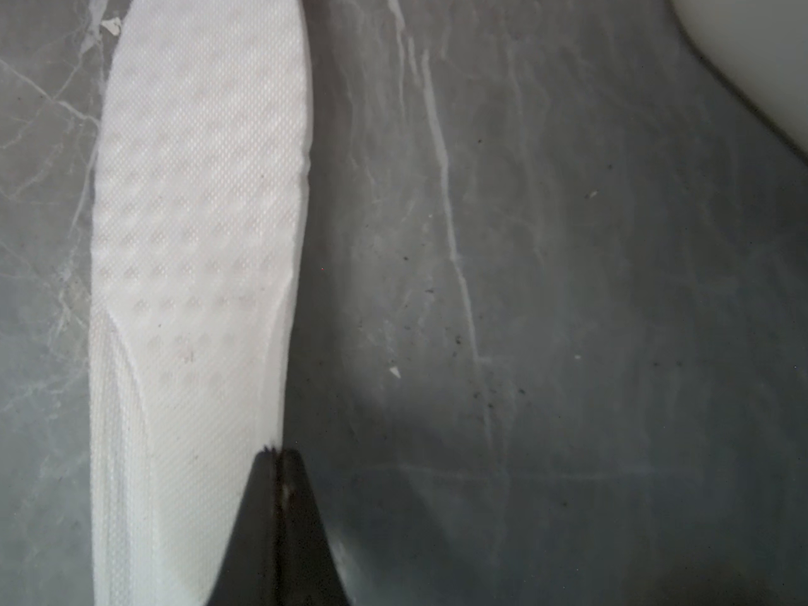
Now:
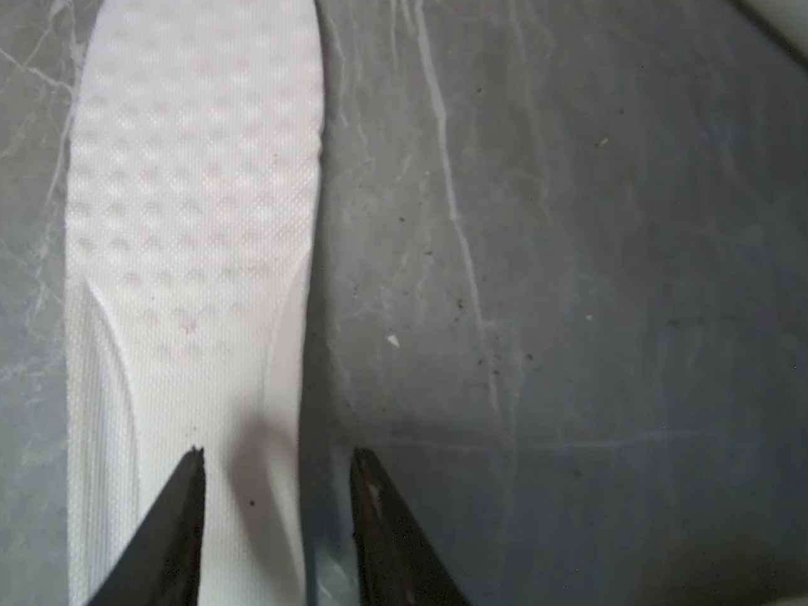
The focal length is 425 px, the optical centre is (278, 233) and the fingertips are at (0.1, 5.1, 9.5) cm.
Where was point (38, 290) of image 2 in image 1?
[61, 311]
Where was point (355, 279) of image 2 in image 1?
[361, 313]
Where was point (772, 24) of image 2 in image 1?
[745, 95]
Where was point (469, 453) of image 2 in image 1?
[464, 481]
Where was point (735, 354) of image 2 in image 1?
[711, 397]
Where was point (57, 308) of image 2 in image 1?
[77, 329]
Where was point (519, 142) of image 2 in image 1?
[515, 191]
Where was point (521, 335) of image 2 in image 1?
[514, 371]
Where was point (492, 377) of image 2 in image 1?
[487, 409]
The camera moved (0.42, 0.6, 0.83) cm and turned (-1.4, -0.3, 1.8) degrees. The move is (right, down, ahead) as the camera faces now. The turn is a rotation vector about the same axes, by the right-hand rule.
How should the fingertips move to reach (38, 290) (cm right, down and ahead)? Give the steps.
Same point in image 1: (61, 311)
Lens distortion: small
With the camera's turn undone = (61, 311) rotated by (1.4, 0.3, -1.8) degrees = (67, 307)
Disparity in x = 67 - 38 = 29 px
Pixels from centre = 67 - 278 = -211 px
Depth = (focal length · move right - pixels from centre · move ahead) / disparity = (425 · 0.42 - (-211) · 0.83) / 29 = (178.5 - (-175.13)) / 29 = 353.63 / 29 = 12.2 cm
Right of the camera = (x - centre x) · depth / focal length = (38 - 278) · 12.2 / 425 = -6.9 cm
Down from the camera = (y - centre y) · depth / focal length = (290 - 233) · 12.2 / 425 = 1.6 cm
Offset = (right, down, depth) - fingertips = (-6.9, 1.6, 12.2) - (0.1, 5.1, 9.5) = (-7.0, -3.5, 2.7) cm
Is that point where the fingertips would close? no
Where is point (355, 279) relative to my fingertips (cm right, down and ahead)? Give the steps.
Same point in image 1: (361, 313)
Lens distortion: small, but non-square pixels can throw off triangulation
Estimated depth ≈ 11.5 cm
Right of the camera = (x - centre x) · depth / focal length = (355 - 278) · 11.5 / 425 = 2.1 cm
Down from the camera = (y - centre y) · depth / focal length = (279 - 233) · 11.5 / 425 = 1.2 cm
Offset = (right, down, depth) - fingertips = (2.1, 1.2, 11.5) - (0.1, 5.1, 9.5) = (2.0, -3.9, 2.0) cm
Is that point where the fingertips would close? no
